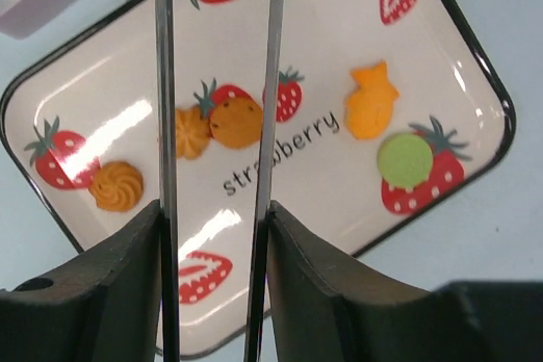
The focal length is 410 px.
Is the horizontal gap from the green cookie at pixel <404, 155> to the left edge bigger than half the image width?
Yes
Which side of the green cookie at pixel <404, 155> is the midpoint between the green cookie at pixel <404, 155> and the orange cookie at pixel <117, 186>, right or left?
Left
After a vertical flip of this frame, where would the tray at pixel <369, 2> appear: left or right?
Right
